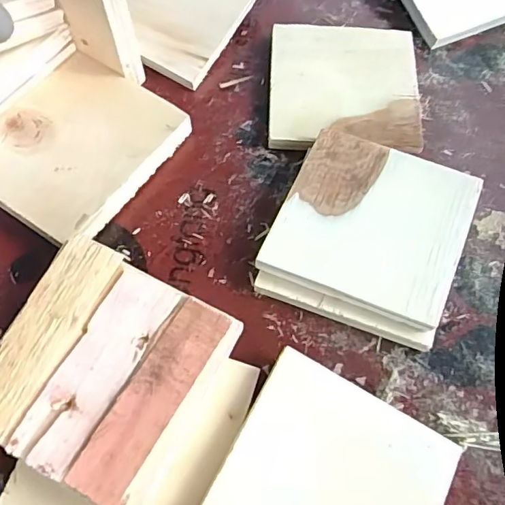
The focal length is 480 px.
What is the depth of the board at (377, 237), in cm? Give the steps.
Edge pixels: (281, 206), (457, 267)
Physical size ≈ 9.6 cm
Size in pixels = sqrt((457 - 281)^2 + (267 - 206)^2) = 186 px
Depth = focal length * physical size / size in pixels = 480 * 9.6 / 186 = 24.8 cm
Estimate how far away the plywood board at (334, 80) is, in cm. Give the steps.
Edge pixels: (269, 87), (418, 86)
Physical size ≈ 9.3 cm
Size in pixels = sqrt((418 - 269)^2 + (87 - 86)^2) = 149 px
Depth = focal length * physical size / size in pixels = 480 * 9.3 / 149 = 30.0 cm
